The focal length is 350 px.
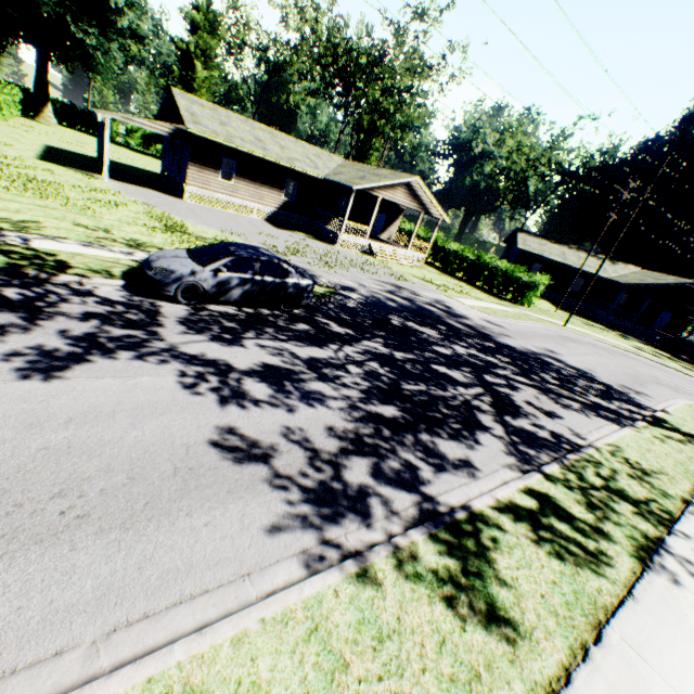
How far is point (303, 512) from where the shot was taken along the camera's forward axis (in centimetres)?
478

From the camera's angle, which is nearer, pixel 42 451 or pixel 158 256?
pixel 42 451

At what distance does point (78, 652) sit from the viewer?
290cm

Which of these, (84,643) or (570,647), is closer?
(84,643)

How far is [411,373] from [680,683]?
7.06 meters

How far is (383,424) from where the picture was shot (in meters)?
7.29

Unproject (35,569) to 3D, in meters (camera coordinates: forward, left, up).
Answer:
(3.29, 2.96, -2.12)

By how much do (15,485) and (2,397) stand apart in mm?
1736

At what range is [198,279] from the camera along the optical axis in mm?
9242

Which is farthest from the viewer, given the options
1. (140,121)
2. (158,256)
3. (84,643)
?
(140,121)

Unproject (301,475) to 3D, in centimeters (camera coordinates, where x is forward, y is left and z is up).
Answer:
(536, 69, -198)

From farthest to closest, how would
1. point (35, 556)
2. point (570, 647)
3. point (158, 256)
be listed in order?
point (158, 256) → point (570, 647) → point (35, 556)

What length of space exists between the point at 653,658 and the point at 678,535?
3710mm

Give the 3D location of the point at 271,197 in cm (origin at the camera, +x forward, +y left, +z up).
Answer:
(2741, 595, 1178)

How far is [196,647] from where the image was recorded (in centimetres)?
307

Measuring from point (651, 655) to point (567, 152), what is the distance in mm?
59145

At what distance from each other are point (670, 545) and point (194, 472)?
28.0ft

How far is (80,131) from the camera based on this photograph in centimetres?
4962

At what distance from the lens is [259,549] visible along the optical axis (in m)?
4.14

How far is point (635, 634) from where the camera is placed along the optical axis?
15.0ft

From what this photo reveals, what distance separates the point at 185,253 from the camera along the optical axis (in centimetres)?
990

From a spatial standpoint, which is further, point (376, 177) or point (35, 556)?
point (376, 177)

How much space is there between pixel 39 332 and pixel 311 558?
6416 millimetres
